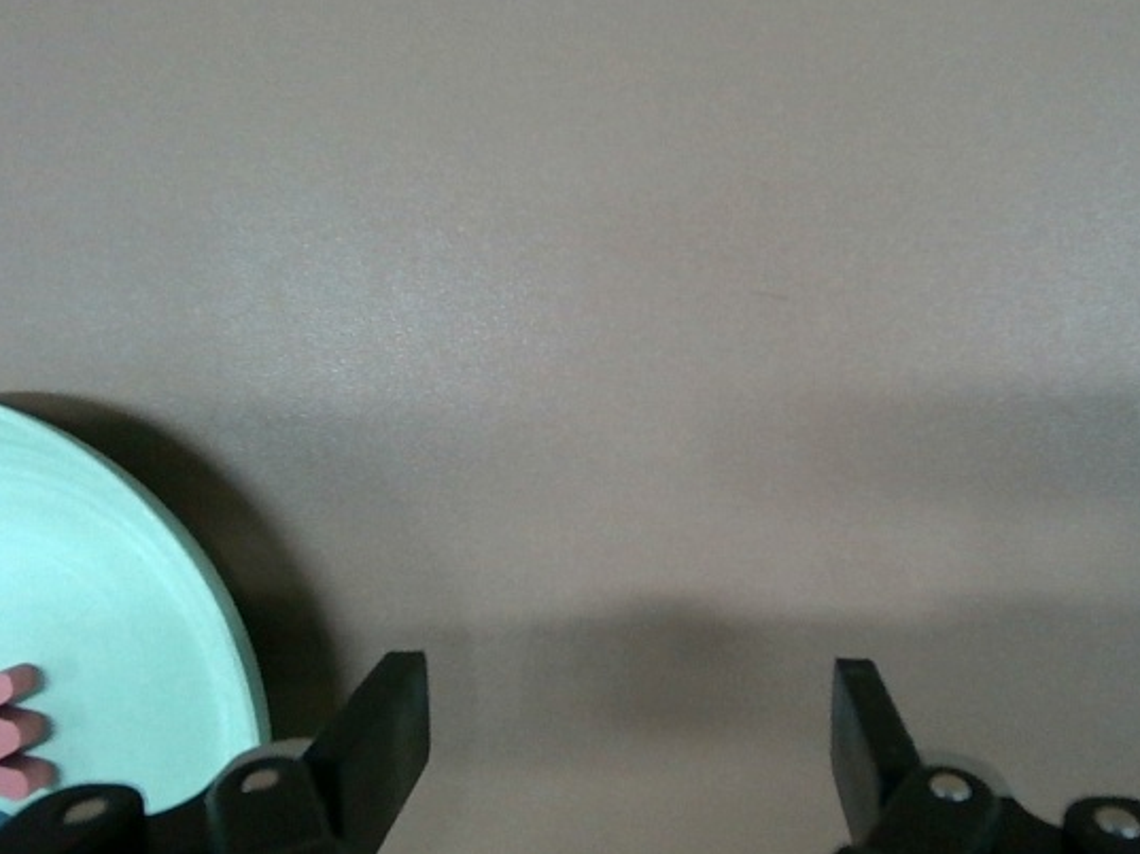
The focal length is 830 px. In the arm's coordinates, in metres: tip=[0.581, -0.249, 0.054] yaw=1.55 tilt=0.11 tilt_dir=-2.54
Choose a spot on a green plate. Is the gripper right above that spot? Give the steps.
Green plate: at (111, 600)
Going straight down, the gripper lands at: (657, 627)
Error right in the image ≈ -0.153 m
Error up in the image ≈ 0.009 m
Image right, in the arm's axes = (cos(yaw), sin(yaw)) = (cos(1.55), sin(1.55)) = (0.021, 1.000)
Image up, in the arm's axes = (-sin(yaw), cos(yaw)) = (-1.000, 0.021)
Move = error right * image right + error up * image up = -0.153 * (0.021, 1.000) + 0.009 * (-1.000, 0.021) = (-0.012, -0.153) m
New position = tip + move = (0.581, -0.249) + (-0.012, -0.153) = (0.569, -0.402) m
Distance to move = sqrt((-0.012)^2 + (-0.153)^2) = 0.153 m
Lined up (within 0.02 m)? 0.153 >= 0.02, so no
